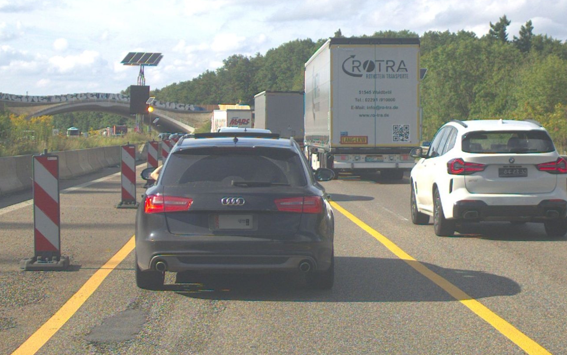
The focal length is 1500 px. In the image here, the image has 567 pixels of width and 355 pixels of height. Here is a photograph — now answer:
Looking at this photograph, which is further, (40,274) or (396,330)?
(40,274)

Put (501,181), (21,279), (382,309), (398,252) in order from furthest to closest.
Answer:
(501,181)
(398,252)
(21,279)
(382,309)

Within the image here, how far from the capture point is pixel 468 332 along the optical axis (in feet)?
37.4

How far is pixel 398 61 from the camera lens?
42.1 m

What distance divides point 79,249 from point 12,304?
18.6ft

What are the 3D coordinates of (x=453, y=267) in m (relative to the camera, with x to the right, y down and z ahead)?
(1.90, 1.00, 16.83)

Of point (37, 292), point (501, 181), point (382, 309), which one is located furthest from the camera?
point (501, 181)

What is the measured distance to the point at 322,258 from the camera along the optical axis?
13.3 m

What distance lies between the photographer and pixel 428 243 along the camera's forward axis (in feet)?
66.3

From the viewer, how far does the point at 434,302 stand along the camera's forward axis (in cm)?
1350

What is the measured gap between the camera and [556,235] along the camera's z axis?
71.6 ft

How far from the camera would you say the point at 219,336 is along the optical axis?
11.1 m

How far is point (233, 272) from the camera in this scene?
13006mm

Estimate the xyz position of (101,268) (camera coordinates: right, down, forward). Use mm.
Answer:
(-1975, 983, 16295)

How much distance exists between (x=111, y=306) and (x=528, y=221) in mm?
9197

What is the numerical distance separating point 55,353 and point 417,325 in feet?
9.67

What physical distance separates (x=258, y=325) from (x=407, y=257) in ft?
21.7

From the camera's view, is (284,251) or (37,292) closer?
(284,251)

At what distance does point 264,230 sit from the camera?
13.1 meters

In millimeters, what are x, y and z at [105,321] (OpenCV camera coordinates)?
(-1407, 1134, 11890)

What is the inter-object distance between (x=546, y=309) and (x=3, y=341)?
16.2 feet

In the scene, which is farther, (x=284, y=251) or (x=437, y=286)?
(x=437, y=286)

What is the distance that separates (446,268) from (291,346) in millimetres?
6480
